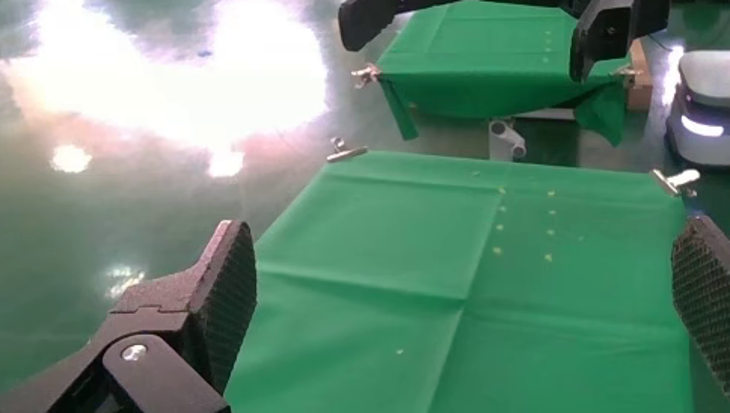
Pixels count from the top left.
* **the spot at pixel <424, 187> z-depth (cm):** 104
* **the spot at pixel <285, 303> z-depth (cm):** 83
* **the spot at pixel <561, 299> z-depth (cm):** 82
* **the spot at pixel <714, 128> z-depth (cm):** 156
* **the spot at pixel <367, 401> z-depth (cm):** 70
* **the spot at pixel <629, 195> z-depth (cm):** 100
